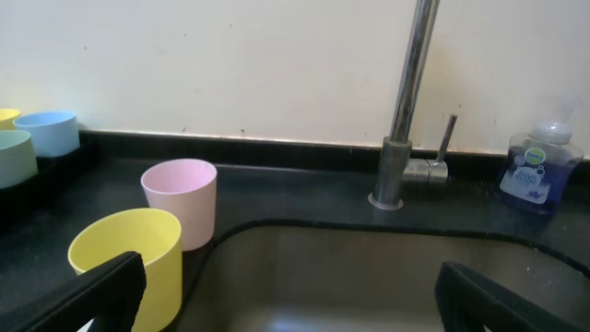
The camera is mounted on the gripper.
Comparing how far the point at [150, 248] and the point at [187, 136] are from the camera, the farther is the point at [187, 136].
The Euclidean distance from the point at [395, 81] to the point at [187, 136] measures 33.0 centimetres.
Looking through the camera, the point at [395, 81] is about 44.1 centimetres away.
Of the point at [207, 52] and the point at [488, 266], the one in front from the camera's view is the point at [488, 266].
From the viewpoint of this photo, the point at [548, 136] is 37.7 centimetres away.
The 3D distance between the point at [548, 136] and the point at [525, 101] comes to 9.2 centimetres.
